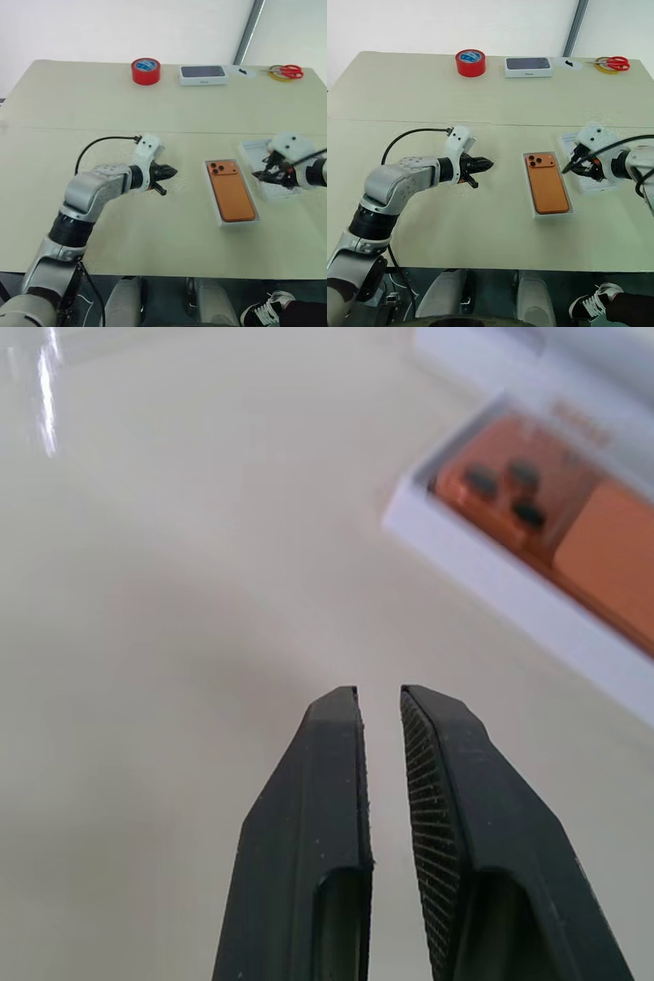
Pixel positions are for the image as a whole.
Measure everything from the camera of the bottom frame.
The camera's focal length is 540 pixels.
Q: i need the depth for the box at (x=548, y=620)
(Unit: inches) A rough figure will do. Just the number.
A: 7
Q: Distance of the spot at (x=550, y=464) from the lens (inches)? A rough figure will do. Just the number.
A: 8
Q: Quick one: depth of the spot at (x=343, y=765) (inches)? A rough figure will do. Just the number.
A: 3
Q: Next: the spot at (x=525, y=460) or the spot at (x=526, y=785), which is closer to the camera?
A: spot at (x=526, y=785)
Q: Can you tell me which is farther away, the spot at (x=628, y=585) or the spot at (x=422, y=383)?
A: spot at (x=422, y=383)
